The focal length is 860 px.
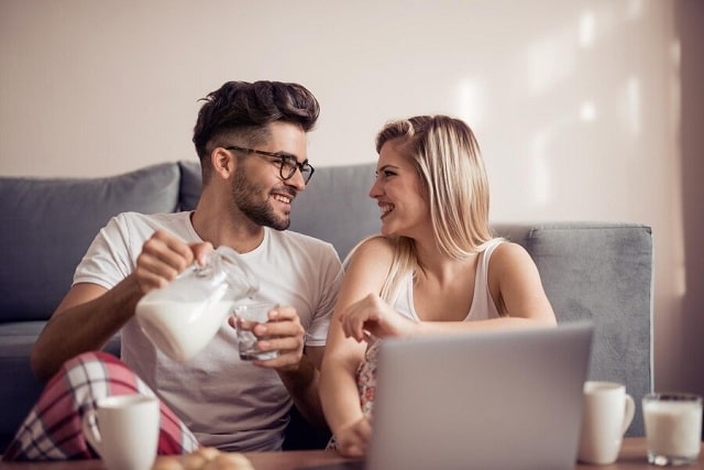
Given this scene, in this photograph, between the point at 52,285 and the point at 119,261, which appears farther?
the point at 52,285

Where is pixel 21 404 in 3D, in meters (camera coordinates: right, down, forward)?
(-0.80, 0.41, 2.10)

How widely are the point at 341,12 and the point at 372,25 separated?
0.12m

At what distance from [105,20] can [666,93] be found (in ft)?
6.63

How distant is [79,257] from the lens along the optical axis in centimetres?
261

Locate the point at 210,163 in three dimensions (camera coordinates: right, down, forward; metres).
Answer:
(-0.34, -0.17, 2.05)

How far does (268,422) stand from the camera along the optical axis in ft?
5.99

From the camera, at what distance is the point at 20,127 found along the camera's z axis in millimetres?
2982

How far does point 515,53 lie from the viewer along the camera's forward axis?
3.10 metres

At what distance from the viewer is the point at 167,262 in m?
1.21

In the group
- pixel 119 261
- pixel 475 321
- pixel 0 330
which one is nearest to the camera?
pixel 475 321

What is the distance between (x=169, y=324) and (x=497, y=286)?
31.0 inches

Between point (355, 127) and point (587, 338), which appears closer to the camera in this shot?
point (587, 338)

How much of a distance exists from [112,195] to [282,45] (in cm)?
81

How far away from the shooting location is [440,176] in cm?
177

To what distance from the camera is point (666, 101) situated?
3.15 meters

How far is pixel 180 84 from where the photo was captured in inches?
118

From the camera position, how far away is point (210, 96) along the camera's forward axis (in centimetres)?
210

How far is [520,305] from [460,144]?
0.38 meters

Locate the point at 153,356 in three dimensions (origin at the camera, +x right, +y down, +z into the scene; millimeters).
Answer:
(-414, 252, 1797)

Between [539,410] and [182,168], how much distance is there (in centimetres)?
198

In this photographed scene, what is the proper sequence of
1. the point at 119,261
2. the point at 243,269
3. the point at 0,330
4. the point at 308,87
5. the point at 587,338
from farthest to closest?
1. the point at 308,87
2. the point at 0,330
3. the point at 119,261
4. the point at 243,269
5. the point at 587,338
